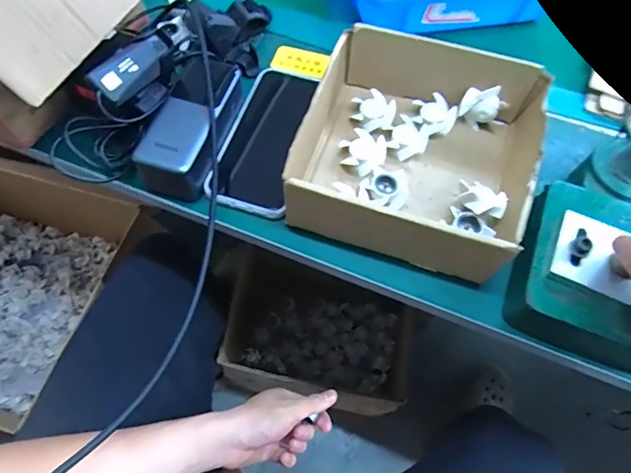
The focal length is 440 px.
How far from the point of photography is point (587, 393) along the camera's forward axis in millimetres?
1047

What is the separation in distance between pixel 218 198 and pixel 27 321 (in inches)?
32.47

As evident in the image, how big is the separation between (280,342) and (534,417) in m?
0.659

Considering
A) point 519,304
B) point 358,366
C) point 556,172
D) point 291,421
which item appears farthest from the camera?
point 358,366

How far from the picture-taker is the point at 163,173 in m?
0.393

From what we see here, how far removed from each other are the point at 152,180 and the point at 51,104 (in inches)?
4.93

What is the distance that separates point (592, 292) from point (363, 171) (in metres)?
0.215

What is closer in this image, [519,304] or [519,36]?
[519,304]

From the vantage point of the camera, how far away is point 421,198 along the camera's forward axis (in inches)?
16.22

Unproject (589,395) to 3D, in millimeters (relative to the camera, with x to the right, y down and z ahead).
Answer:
(651, 377, 1044)

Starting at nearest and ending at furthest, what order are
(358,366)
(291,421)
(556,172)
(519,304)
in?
(519,304)
(556,172)
(291,421)
(358,366)

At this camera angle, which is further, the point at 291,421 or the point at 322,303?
the point at 322,303

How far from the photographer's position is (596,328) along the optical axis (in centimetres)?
32.4

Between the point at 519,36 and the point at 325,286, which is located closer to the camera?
the point at 519,36

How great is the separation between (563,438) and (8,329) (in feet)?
4.257

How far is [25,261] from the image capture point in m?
1.040

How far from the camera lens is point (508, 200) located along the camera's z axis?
0.394m

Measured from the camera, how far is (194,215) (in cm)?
40.7

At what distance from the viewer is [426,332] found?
3.678 ft

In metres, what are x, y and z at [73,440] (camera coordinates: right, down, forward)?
(-0.218, 0.184, 0.397)

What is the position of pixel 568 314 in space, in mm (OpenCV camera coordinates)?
(188, 58, 326)

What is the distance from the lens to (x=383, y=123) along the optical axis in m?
0.438

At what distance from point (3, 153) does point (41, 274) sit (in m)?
0.291
